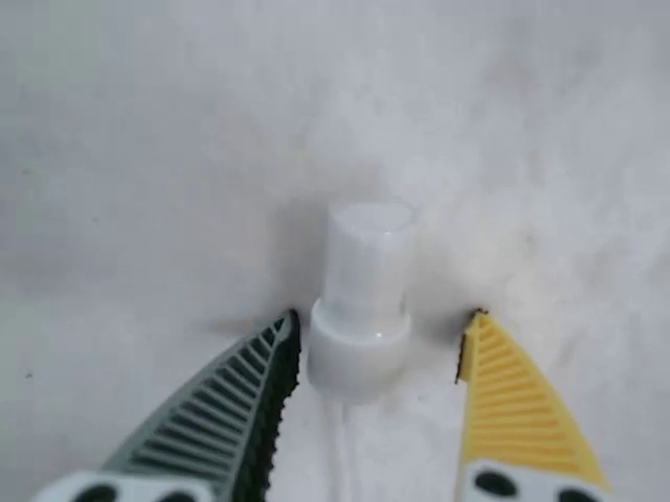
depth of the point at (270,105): 10.2 centimetres
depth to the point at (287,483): 16.6 centimetres
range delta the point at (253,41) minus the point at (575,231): -2.0 centimetres
